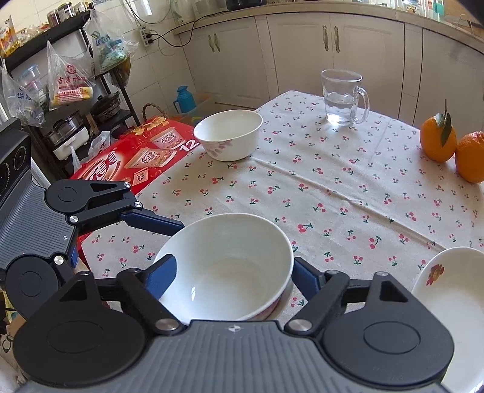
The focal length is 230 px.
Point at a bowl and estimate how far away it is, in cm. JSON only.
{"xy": [227, 128], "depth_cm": 38.1}
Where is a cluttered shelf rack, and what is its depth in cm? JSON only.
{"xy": [61, 169], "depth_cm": 97.1}
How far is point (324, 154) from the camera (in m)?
0.328
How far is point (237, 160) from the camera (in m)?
0.353
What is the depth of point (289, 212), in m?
0.270
